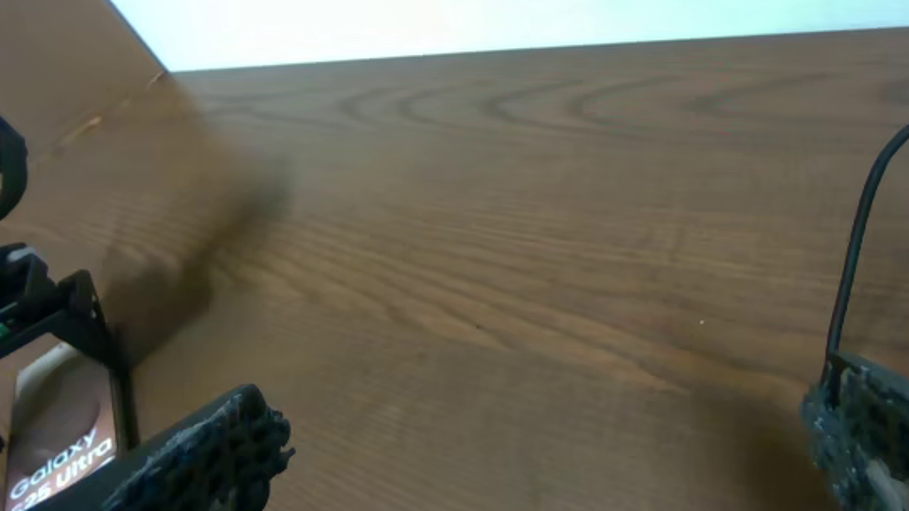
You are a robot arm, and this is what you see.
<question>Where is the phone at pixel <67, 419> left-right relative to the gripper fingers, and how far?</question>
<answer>left 30.7 centimeters</answer>
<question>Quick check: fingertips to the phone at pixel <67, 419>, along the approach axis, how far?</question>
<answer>around 19.7 centimeters</answer>
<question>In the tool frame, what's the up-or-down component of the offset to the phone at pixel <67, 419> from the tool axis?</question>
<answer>down 20.0 centimeters</answer>
